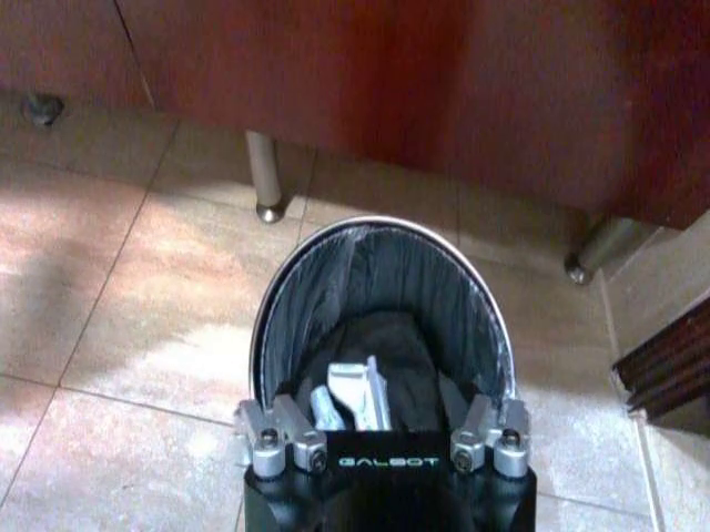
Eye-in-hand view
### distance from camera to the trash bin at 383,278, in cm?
41.3 cm

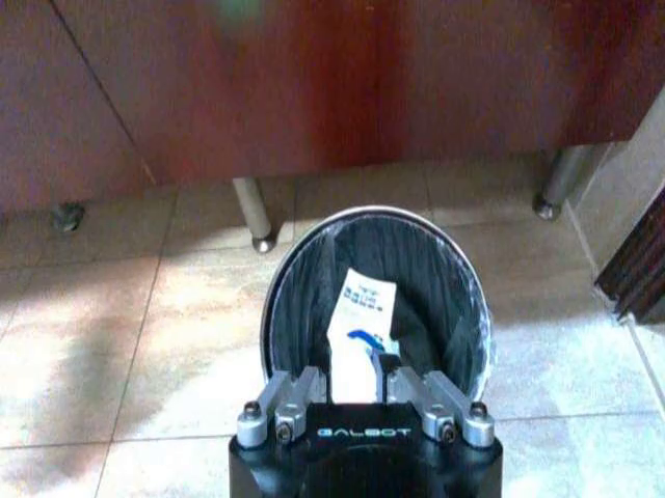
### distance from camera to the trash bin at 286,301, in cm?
39.4 cm

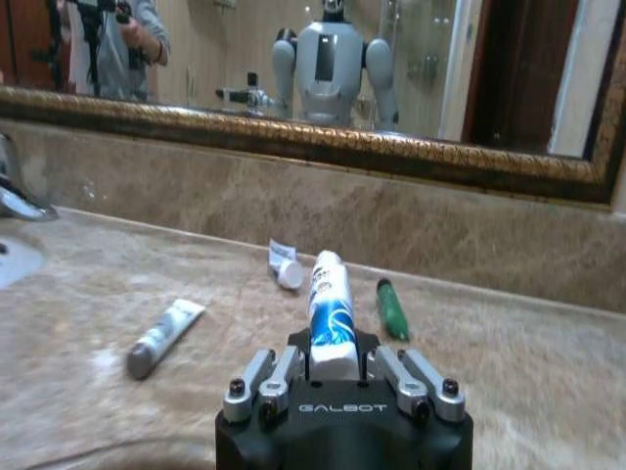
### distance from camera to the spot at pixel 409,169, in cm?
53.0 cm

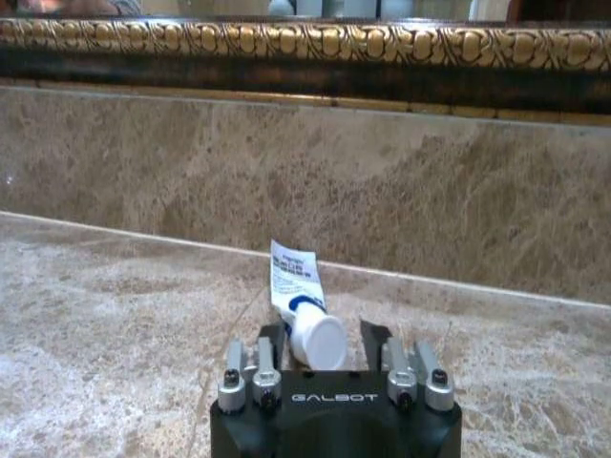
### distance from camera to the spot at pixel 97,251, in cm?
33.4 cm

